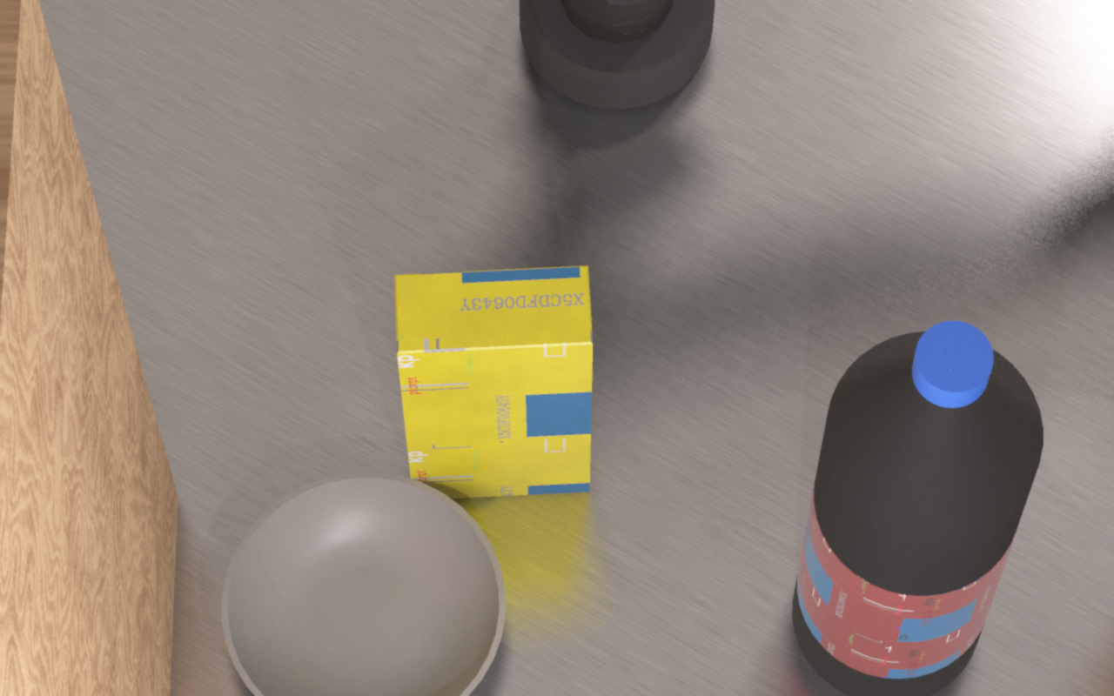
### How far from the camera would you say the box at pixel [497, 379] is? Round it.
155 centimetres.

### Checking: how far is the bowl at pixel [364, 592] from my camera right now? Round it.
167 centimetres.

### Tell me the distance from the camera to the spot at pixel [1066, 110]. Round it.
177 centimetres.

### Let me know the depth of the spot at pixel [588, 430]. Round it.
161 centimetres.

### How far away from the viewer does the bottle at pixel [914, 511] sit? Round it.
143 centimetres.

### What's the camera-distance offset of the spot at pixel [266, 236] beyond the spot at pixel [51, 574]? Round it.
47 centimetres.

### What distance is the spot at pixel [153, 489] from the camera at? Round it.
159 centimetres.

